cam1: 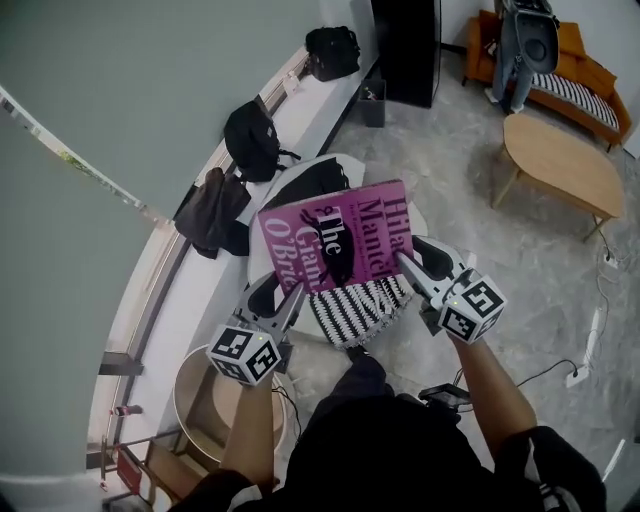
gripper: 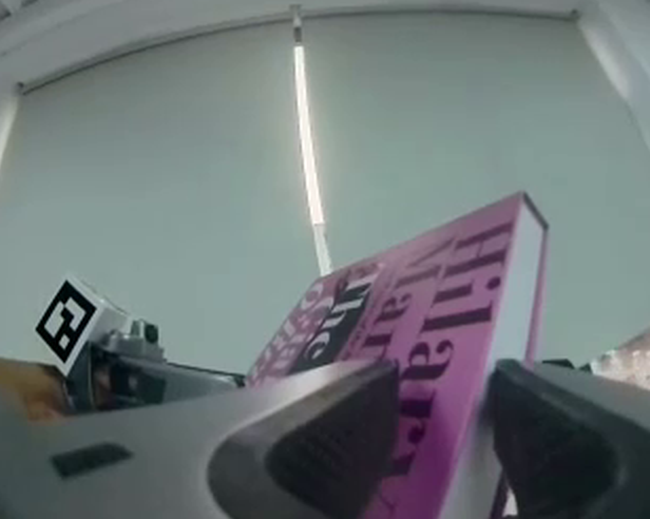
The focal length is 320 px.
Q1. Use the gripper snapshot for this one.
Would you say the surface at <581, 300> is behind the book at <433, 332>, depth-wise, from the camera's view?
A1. Yes

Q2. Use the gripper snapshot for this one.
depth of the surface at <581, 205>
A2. 43.4 in

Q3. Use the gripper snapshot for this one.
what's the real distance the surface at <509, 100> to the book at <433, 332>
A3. 62.4 in

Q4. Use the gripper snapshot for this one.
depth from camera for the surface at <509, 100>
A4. 48.3 in

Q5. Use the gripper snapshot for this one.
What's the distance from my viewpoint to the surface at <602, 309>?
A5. 40.0 in

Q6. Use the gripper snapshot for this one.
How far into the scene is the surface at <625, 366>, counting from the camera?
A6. 39.2 in

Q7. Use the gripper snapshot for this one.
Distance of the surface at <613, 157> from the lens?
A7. 44.2 in

